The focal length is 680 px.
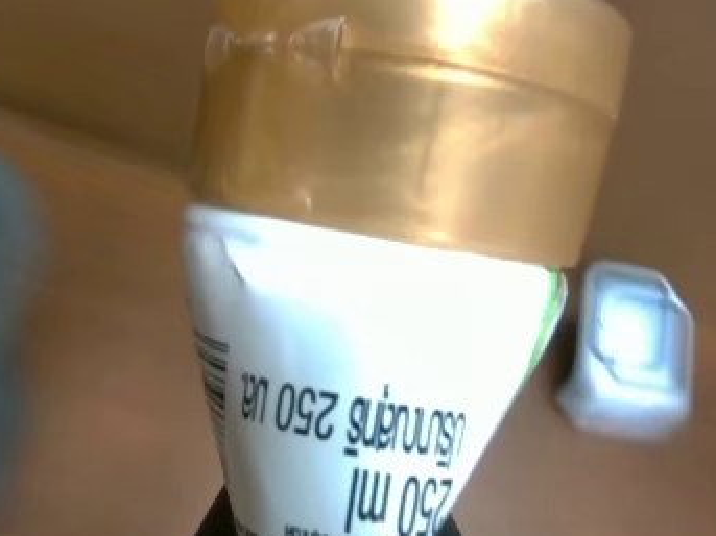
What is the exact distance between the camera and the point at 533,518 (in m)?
0.598

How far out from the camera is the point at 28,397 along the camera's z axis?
0.547 m

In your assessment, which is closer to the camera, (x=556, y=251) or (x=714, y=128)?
(x=556, y=251)

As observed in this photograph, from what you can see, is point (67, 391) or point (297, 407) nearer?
point (297, 407)

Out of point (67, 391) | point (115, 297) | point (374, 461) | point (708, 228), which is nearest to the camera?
point (374, 461)

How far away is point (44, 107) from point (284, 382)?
0.730m

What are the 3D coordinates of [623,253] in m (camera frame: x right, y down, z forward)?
(0.271, -0.015, 0.717)

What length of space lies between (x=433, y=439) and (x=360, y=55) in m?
0.037

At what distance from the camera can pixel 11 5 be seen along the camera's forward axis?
0.589 m

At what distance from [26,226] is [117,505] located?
290 mm

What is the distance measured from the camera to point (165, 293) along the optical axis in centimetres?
62.7

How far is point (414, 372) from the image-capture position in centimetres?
6.4

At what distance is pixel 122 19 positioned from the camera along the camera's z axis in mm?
581

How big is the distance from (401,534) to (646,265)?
0.725 metres

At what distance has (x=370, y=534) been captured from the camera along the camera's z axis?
6.3 cm

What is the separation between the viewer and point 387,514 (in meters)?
0.063

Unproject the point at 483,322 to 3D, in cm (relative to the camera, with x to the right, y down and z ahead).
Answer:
(1.2, 0.5, 6.5)

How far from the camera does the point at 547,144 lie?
0.069 metres

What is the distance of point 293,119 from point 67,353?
22.49 inches

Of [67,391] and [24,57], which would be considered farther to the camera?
[24,57]

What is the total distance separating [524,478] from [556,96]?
597mm

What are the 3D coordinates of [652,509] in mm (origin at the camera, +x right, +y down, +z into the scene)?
(265, 219, 628)

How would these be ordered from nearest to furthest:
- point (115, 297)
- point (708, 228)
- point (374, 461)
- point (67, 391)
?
point (374, 461), point (67, 391), point (115, 297), point (708, 228)
